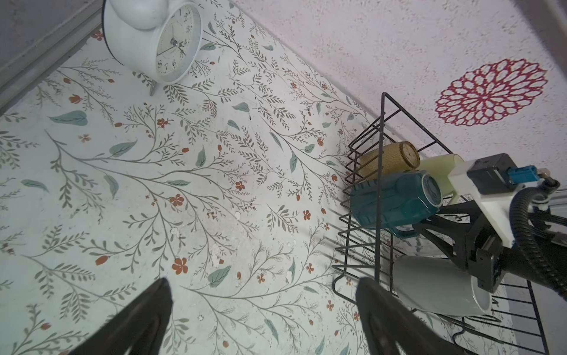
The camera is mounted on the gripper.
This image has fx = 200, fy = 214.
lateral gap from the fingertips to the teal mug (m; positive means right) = 0.195
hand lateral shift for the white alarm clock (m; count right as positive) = -0.118
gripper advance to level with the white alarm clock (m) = 0.179
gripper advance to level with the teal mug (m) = 0.171
